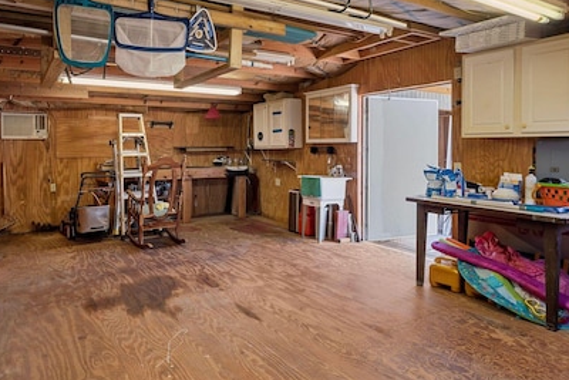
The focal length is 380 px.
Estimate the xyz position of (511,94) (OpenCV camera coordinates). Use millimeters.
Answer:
(1926, -854, 3518)

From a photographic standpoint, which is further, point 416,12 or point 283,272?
point 283,272

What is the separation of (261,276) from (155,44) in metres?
2.46

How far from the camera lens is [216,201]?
7579mm

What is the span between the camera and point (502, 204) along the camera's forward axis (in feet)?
11.2

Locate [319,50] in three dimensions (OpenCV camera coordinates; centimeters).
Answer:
(40, -173, 458)

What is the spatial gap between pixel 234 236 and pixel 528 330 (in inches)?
140

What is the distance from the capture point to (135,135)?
5757 millimetres

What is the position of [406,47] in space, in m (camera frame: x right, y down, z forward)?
(1.38, -1.68, 4.47)

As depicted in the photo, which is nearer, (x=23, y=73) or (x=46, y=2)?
(x=46, y=2)

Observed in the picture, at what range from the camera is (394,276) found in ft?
13.4

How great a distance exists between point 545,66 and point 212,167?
5.43 m

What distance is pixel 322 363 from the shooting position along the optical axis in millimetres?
2441

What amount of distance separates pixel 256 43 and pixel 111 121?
3.82 m

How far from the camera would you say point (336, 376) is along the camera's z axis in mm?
2322

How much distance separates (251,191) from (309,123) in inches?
82.6

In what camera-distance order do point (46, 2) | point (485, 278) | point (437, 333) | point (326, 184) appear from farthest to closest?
point (326, 184) → point (485, 278) → point (437, 333) → point (46, 2)

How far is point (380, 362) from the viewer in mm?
2498

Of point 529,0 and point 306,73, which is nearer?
point 529,0

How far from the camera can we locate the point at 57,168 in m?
5.85

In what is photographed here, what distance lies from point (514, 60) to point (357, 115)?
6.90 ft

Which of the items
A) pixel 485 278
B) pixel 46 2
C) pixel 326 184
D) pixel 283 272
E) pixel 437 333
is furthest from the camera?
pixel 326 184

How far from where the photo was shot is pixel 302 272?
13.5 ft
